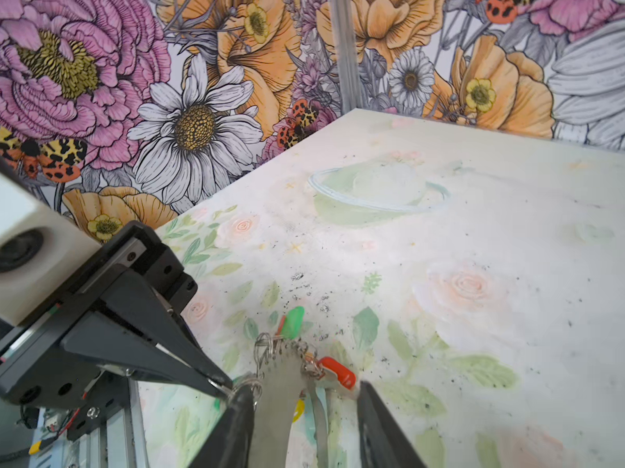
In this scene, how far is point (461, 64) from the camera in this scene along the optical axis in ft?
1.805

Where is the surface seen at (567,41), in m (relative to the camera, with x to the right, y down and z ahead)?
(0.379, -0.269, 0.419)

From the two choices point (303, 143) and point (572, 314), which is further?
point (303, 143)

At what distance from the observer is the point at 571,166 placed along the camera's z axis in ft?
1.325

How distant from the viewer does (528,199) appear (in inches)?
14.93

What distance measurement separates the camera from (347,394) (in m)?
0.255

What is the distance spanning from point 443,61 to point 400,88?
0.407 ft

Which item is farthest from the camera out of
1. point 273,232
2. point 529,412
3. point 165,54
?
point 165,54

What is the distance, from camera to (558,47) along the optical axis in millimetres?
431

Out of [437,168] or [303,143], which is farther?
[303,143]

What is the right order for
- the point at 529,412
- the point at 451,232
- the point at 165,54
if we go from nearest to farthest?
1. the point at 529,412
2. the point at 451,232
3. the point at 165,54

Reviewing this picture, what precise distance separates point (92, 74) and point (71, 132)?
0.108 m

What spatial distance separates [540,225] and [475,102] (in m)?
0.329

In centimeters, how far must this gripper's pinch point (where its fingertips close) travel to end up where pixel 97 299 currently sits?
12.1

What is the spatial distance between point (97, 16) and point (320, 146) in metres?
0.465

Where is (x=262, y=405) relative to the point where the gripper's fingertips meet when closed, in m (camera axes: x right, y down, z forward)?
(-0.020, 0.020, 0.027)

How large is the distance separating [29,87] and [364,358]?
663 millimetres

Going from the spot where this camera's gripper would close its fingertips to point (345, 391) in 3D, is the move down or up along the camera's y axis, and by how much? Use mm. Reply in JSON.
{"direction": "down", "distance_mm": 93}

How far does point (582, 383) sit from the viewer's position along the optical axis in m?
0.223

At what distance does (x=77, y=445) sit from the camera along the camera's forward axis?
283 millimetres

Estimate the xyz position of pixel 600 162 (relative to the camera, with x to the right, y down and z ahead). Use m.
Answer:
(0.413, -0.095, 0.397)

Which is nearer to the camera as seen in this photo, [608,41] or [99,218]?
[608,41]

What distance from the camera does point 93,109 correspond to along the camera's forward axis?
1.630 ft

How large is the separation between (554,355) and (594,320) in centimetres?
5.6

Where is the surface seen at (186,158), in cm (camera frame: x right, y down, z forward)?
(-29.9, -16.5, 62.2)

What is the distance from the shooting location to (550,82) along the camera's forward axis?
45.7 cm

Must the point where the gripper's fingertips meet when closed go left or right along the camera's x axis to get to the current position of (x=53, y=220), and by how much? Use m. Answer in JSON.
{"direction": "left", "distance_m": 0.095}
